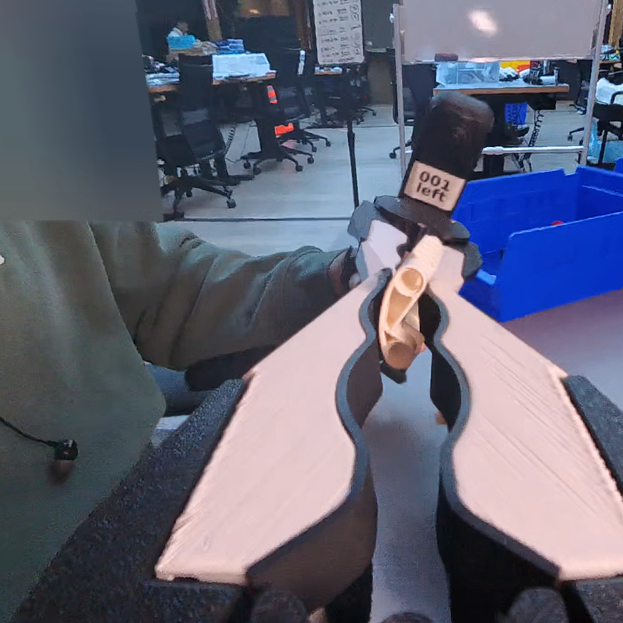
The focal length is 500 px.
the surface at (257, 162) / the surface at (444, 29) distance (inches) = 116.7
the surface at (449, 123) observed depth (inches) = 12.9
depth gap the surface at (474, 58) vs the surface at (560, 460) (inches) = 87.9
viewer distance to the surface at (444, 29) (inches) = 90.1
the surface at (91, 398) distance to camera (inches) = 14.6
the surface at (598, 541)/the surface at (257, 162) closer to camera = surface at (598, 541)
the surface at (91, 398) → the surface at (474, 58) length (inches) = 97.7
